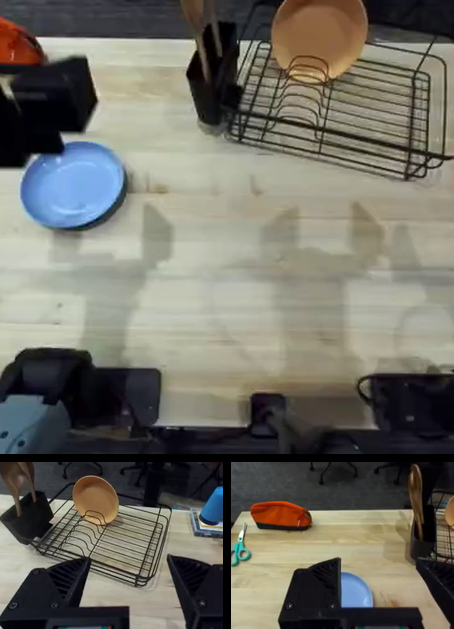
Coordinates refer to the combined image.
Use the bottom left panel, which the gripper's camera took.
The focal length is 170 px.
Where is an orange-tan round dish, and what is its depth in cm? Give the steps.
Position in the image: (95, 500)
Edges: (95, 475), (95, 524)
Size in pixels = 524 - 475 = 49 px
Actual size ≈ 17.1 cm
Distance from the camera = focal length × actual size / size in pixels = 170 × 17.1 / 49 = 59.3 cm
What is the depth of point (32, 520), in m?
0.519
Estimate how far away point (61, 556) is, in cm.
55.2
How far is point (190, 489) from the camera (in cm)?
242.5
